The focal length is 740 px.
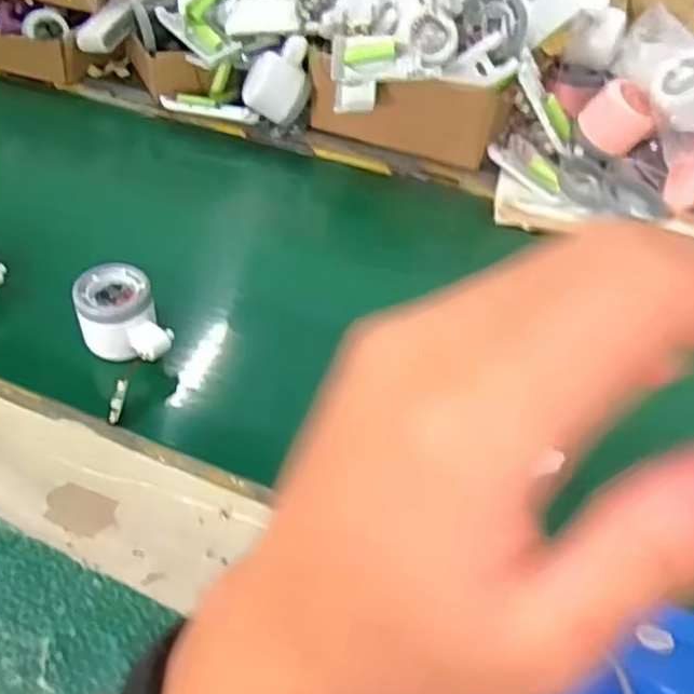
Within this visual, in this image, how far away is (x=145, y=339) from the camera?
546 millimetres

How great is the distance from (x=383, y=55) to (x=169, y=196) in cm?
45.0

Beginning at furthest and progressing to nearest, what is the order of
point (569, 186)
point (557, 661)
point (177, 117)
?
point (177, 117), point (569, 186), point (557, 661)

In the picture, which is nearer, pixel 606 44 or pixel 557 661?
pixel 557 661

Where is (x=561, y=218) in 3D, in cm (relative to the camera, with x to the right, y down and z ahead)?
(19.0, -11.5, 70.0)

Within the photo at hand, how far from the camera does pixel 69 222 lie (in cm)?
126.0

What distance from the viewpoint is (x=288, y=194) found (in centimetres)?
91.5

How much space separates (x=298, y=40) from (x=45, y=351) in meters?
0.681

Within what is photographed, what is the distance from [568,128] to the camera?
75.5 cm

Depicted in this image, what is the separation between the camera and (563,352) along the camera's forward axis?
12.4cm

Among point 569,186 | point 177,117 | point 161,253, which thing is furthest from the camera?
point 161,253

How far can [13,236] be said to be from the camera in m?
1.192

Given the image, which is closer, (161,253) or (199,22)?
(199,22)

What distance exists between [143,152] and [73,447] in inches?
23.76

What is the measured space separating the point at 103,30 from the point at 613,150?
0.555 m

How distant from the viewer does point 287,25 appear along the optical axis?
0.793m

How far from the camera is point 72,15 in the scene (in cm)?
88.3

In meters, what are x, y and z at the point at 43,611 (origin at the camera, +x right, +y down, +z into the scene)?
(-0.176, 0.153, 0.406)

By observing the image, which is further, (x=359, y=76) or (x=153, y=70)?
(x=153, y=70)

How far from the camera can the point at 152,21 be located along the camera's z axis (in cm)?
80.4

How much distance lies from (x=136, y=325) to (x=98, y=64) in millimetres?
473

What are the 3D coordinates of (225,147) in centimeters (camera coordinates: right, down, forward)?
(-14.8, -23.6, 88.0)

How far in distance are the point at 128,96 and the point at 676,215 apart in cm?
59.1
